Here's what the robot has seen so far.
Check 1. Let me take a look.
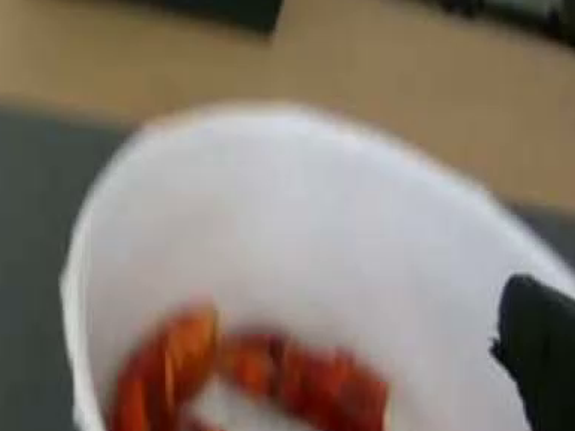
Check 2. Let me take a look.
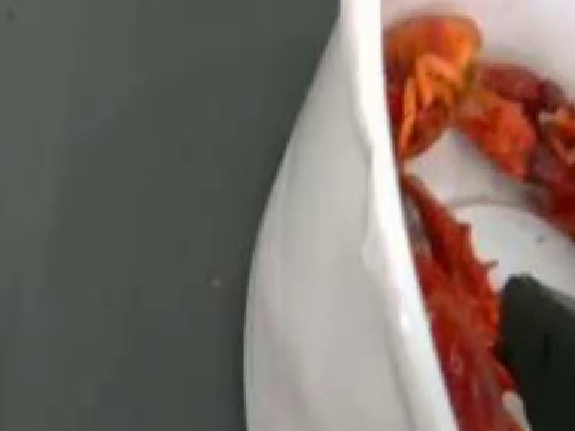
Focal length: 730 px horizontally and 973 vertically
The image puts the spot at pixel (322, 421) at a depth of 136 millimetres.
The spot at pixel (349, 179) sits 123 millimetres from the camera.
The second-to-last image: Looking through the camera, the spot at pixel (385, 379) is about 357 millimetres away.
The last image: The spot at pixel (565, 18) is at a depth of 244 millimetres.
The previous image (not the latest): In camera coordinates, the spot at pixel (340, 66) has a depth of 646 millimetres.
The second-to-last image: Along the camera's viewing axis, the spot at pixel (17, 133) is 419 millimetres out.
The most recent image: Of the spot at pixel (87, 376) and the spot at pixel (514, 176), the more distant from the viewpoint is the spot at pixel (514, 176).
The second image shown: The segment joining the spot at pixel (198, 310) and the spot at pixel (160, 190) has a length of 30 millimetres.
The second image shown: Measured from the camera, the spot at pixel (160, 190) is 213 millimetres away.
